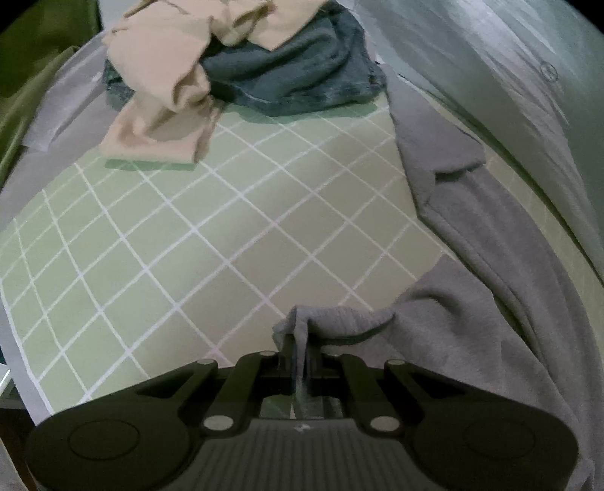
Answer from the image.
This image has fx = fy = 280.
viewer distance to point column 249, row 307: 17.3 centimeters
nearest to cam (point column 501, row 171|point column 336, row 241): point column 336, row 241
distance point column 501, row 171 to point column 336, row 241: 28.9 centimeters
measured depth of point column 332, row 163: 23.4 centimeters
camera depth of point column 245, row 275: 18.1 centimeters
